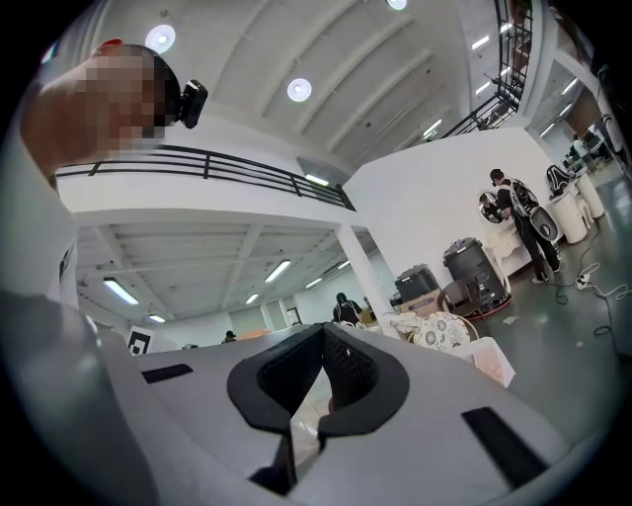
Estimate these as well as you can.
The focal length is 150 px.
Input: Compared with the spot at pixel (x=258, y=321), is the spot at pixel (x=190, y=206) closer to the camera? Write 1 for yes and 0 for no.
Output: 1
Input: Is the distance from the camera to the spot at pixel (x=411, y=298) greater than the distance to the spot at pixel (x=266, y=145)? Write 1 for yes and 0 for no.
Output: 0
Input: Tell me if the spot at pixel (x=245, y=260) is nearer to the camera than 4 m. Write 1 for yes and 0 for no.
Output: 1
